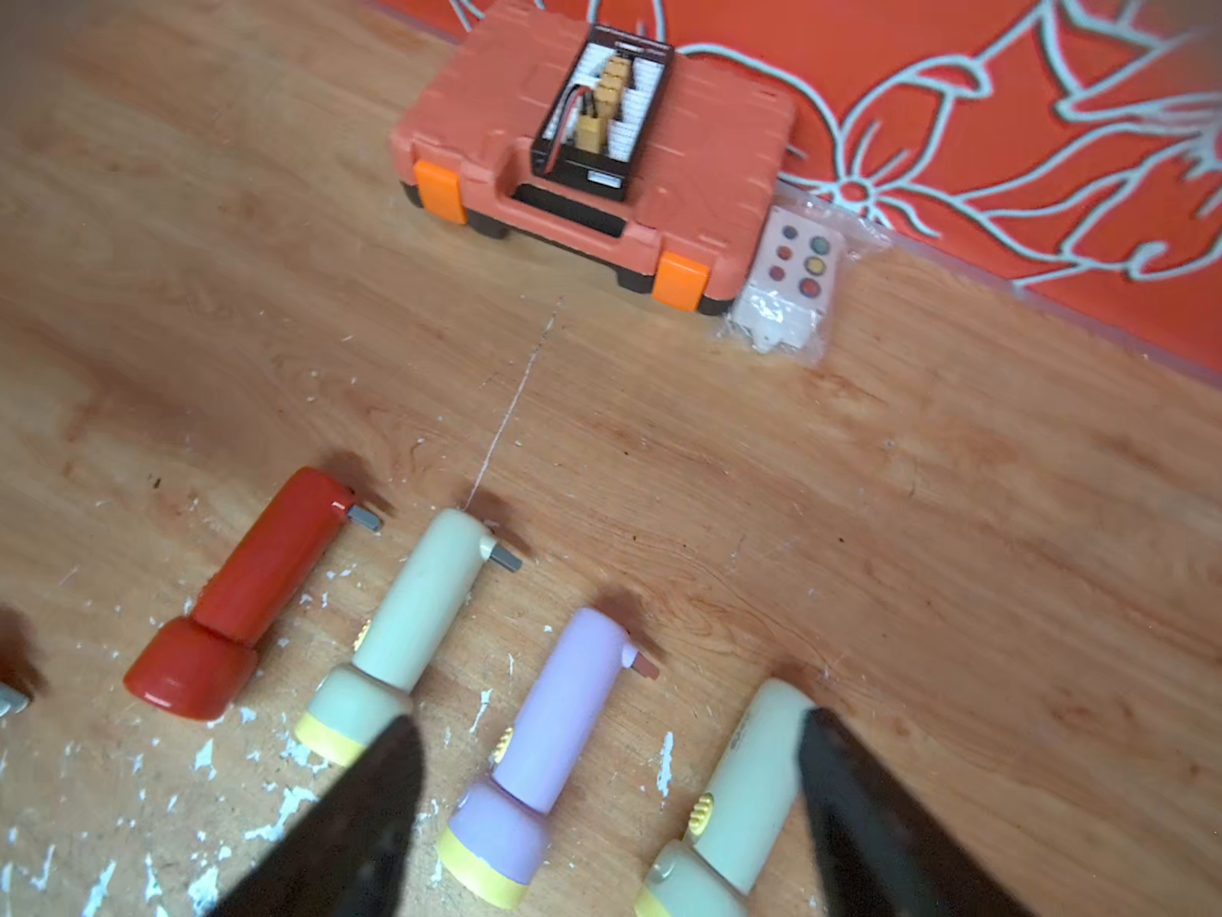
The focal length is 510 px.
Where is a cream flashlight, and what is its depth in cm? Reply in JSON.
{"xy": [751, 777], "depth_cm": 24.9}
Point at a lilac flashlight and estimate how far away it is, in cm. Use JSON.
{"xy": [553, 737], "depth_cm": 24.9}
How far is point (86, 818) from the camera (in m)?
0.25
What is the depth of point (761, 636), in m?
0.31
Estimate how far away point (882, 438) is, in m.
0.37
